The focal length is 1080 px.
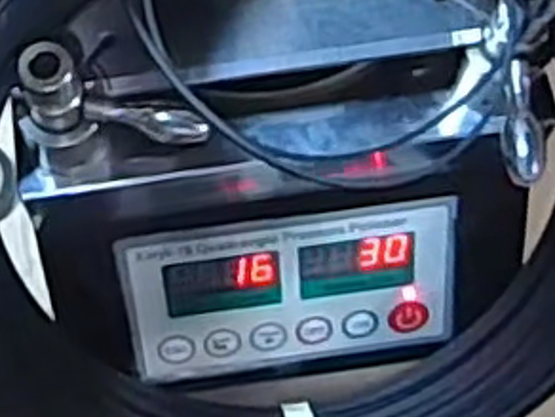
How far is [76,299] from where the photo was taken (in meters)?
0.505

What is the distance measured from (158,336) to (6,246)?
0.087 metres

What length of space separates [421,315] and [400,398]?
4.1 cm

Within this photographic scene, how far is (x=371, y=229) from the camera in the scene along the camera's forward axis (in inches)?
19.36

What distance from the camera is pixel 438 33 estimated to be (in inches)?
16.47

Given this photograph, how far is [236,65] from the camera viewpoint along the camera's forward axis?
0.412 metres

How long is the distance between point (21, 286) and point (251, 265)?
104 millimetres

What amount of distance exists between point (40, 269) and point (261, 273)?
0.100 metres

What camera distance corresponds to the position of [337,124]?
441 mm

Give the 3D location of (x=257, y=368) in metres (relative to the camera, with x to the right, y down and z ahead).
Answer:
(-0.010, 0.077, 0.531)

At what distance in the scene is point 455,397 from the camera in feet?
1.670

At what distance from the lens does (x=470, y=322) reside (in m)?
0.532

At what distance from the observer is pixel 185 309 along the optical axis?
1.659ft

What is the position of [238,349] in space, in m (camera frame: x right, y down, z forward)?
(-0.019, 0.067, 0.524)

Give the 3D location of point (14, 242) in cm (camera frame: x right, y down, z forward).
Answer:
(-11.6, 1.5, 47.0)

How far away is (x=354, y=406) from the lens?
0.517 meters
